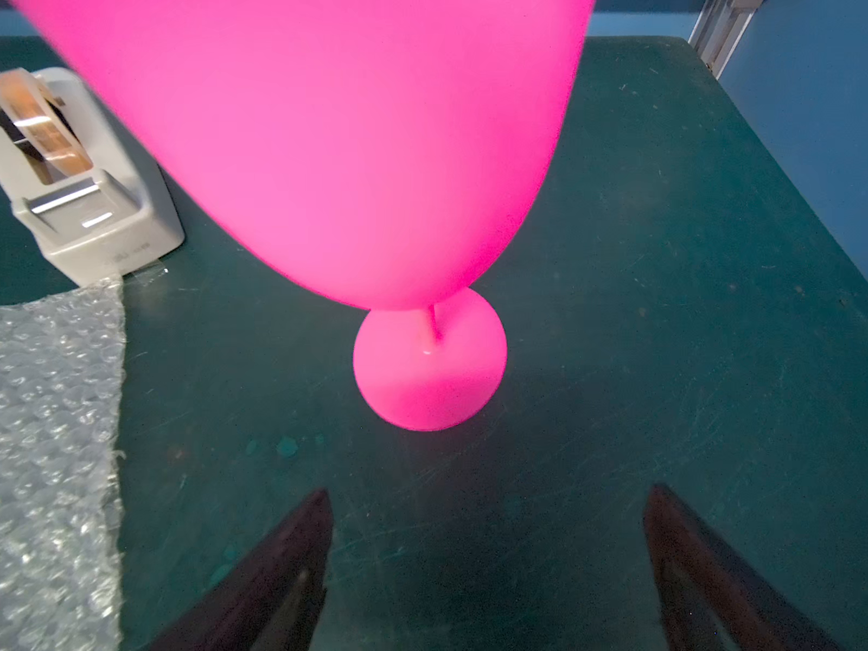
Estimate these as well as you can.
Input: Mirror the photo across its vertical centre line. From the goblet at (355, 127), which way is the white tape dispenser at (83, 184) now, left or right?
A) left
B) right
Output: B)
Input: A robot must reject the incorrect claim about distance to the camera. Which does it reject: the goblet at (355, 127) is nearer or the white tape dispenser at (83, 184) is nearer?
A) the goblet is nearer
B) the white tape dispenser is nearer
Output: B)
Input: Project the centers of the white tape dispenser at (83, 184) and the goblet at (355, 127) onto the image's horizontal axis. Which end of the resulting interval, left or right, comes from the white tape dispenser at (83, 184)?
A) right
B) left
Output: B)
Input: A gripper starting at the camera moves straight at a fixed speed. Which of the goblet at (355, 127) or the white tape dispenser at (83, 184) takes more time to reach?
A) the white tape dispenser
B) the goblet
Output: A)
